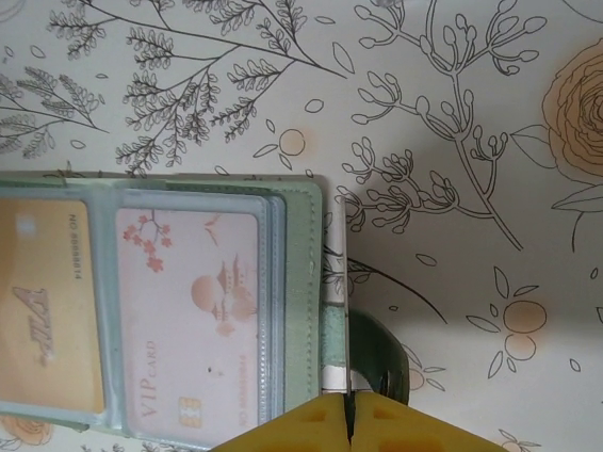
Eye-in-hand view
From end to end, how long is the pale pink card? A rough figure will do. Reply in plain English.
It measures roughly 3 in.

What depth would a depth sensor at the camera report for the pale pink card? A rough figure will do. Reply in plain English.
Roughly 6 in.

